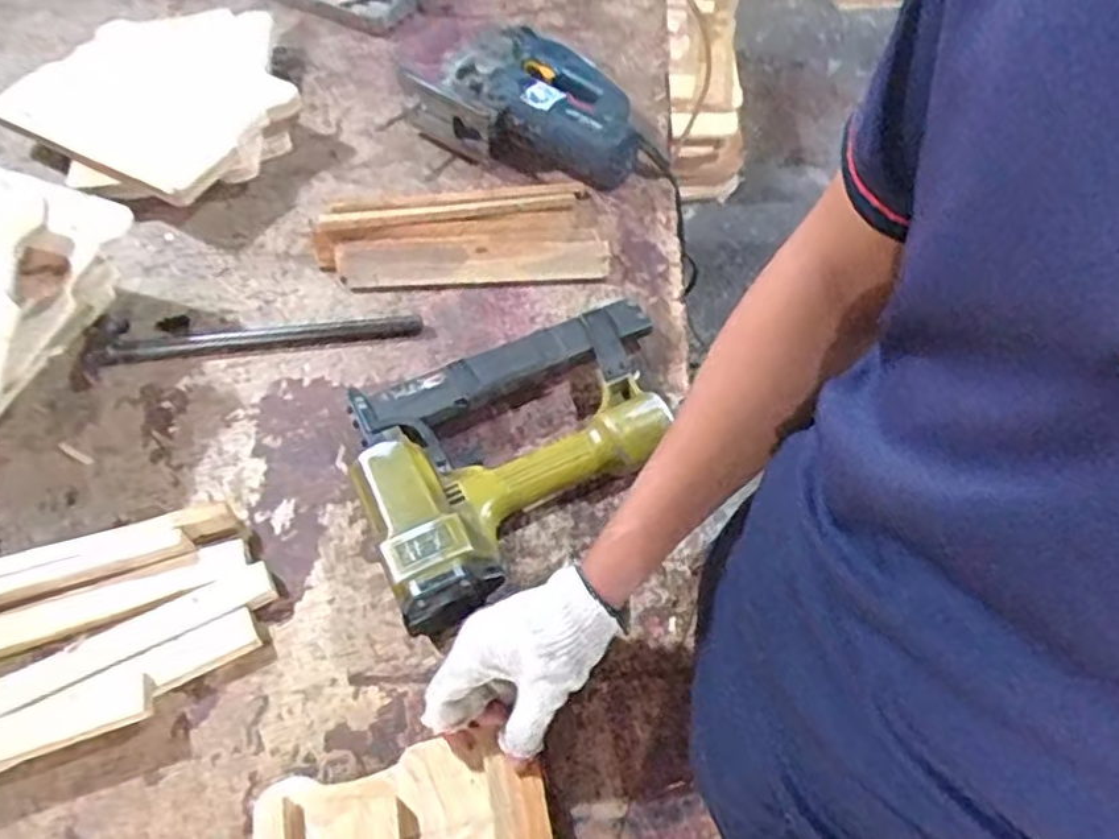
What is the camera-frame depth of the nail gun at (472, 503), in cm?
65.8
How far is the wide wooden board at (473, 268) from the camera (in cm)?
79.8
